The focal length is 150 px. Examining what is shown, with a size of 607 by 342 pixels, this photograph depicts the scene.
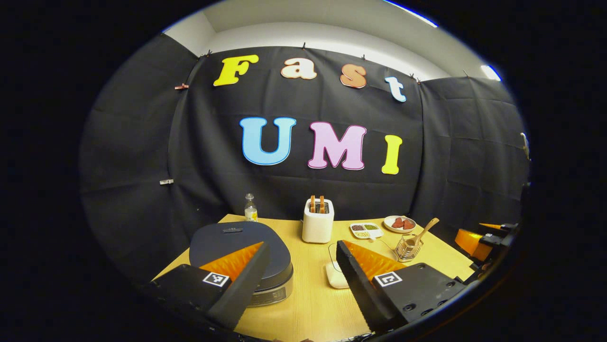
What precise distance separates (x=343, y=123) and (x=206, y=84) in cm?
100.2

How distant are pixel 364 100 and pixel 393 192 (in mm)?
730

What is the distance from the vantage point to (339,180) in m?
0.90

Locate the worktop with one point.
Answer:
[308, 308]

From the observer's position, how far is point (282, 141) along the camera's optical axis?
2.785 feet

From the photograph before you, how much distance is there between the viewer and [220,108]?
30.57 inches

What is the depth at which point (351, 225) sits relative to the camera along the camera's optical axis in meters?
0.75

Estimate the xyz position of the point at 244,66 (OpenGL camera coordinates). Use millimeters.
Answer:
(-414, 850, -743)

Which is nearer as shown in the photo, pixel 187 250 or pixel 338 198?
pixel 187 250

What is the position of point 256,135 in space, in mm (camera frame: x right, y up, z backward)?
(-274, 255, -831)

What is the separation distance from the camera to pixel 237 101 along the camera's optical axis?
783mm

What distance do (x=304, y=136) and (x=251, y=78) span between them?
0.58 m

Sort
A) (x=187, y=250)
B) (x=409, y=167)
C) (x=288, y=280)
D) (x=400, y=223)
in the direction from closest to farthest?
1. (x=288, y=280)
2. (x=187, y=250)
3. (x=400, y=223)
4. (x=409, y=167)

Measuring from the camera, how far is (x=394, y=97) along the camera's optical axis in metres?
0.79

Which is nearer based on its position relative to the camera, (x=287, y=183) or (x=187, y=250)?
(x=187, y=250)

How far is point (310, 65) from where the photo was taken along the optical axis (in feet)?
2.55

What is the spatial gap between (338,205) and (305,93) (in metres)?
0.82

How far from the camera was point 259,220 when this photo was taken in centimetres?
78.8
